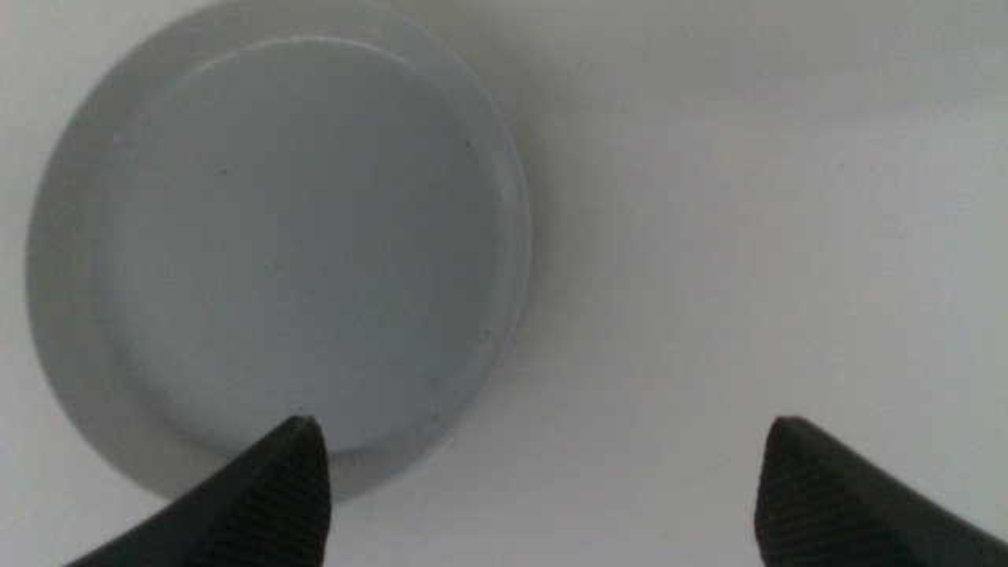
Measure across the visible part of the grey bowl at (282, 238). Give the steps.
Physical size ~ 19.6 cm
Edges: (29, 242), (528, 255)
Size in the image = sqrt((528 - 29)**2 + (255 - 242)**2) = 499 px
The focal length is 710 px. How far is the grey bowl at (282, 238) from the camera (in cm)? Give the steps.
Depth = focal length * physical size / size in the image = 710 * 19.6 / 499 = 27.9 cm
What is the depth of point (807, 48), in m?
0.250
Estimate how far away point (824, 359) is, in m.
0.239
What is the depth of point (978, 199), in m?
0.237
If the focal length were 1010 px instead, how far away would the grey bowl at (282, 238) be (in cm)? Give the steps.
Depth = focal length * physical size / size in the image = 1010 * 19.6 / 499 = 39.7 cm
